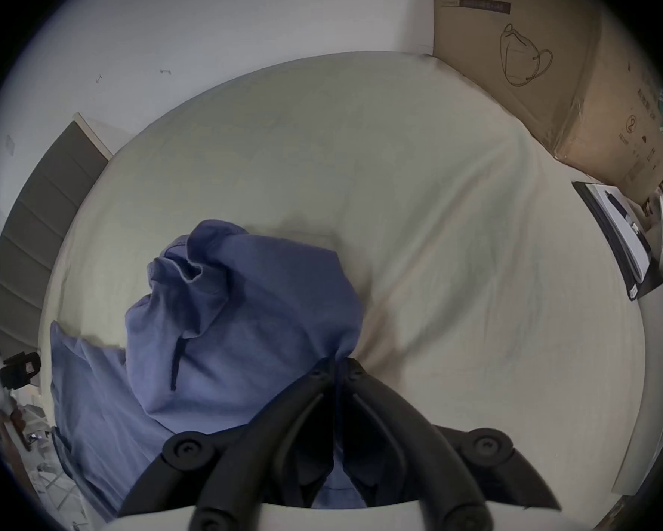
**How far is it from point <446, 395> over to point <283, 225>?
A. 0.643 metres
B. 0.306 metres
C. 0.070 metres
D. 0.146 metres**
D

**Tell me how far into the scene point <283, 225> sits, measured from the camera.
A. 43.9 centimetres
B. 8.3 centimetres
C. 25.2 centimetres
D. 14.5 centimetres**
D

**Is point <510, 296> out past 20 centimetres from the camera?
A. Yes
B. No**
B

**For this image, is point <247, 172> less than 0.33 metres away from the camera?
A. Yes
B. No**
A

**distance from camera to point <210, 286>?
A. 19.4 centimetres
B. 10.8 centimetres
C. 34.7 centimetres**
B

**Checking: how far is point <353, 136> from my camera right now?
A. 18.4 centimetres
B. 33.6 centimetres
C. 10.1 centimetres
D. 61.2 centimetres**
A

